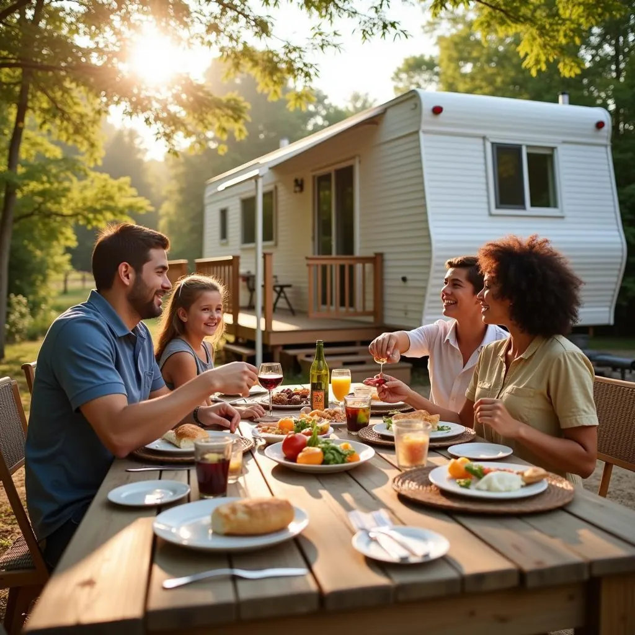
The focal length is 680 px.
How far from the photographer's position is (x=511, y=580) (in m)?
1.35

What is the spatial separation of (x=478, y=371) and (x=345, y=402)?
64 centimetres

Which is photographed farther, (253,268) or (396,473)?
(253,268)

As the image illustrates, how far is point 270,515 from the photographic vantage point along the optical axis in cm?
148

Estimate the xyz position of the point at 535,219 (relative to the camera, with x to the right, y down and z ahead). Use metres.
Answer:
(3.06, -1.37, 9.52)

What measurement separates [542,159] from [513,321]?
26.3ft

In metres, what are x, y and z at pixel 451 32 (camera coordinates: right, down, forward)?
(4.84, -10.32, 24.55)

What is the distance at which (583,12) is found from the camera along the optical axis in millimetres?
7617

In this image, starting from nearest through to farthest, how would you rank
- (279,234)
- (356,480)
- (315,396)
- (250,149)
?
1. (356,480)
2. (315,396)
3. (279,234)
4. (250,149)

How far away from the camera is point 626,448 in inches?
101

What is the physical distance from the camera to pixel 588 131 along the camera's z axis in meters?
9.85

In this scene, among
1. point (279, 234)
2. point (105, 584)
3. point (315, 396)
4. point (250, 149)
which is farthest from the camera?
point (250, 149)

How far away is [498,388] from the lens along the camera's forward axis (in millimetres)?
2631

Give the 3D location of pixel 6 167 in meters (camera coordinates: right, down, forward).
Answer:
(-5.96, -2.87, 13.00)

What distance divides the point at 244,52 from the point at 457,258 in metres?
6.81

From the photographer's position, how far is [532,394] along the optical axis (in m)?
2.41

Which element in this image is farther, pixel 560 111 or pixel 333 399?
pixel 560 111

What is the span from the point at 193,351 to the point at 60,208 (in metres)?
10.6

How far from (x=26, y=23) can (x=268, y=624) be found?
9.03 metres

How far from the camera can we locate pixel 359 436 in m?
2.51

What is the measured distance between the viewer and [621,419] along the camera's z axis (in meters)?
2.60

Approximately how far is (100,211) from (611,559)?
41.7 ft

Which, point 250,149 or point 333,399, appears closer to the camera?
point 333,399
